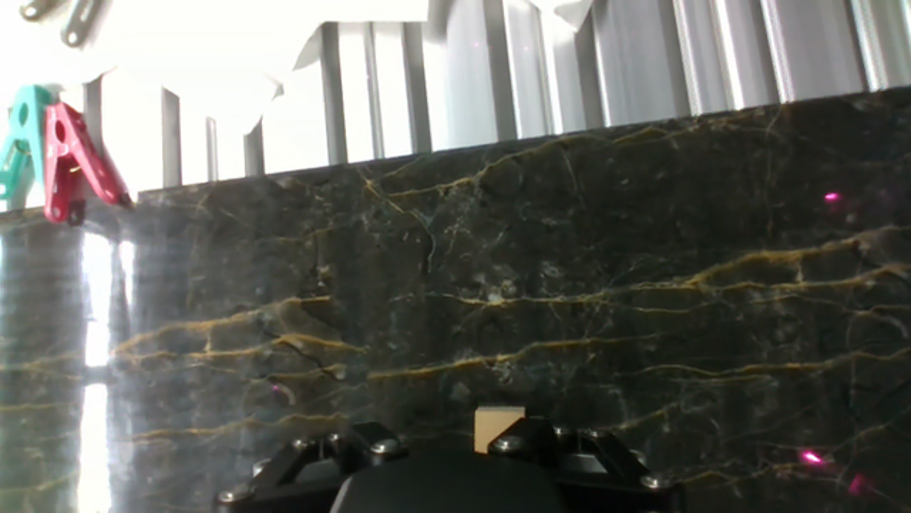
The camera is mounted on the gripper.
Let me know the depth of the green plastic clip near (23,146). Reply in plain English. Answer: 305mm or so.
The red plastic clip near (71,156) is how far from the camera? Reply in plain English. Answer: It's roughly 298mm from the lens.
